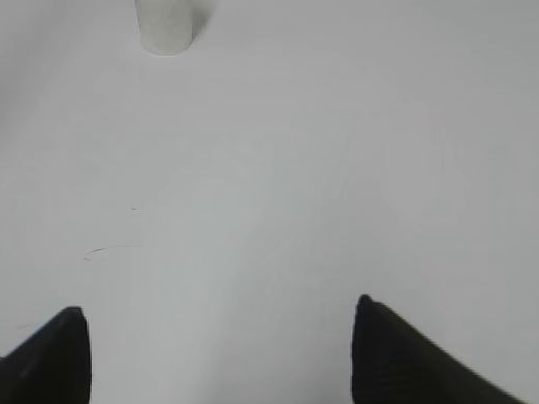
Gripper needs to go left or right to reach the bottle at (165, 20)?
left

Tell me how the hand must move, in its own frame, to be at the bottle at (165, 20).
45 mm left, 54 mm up, 430 mm forward

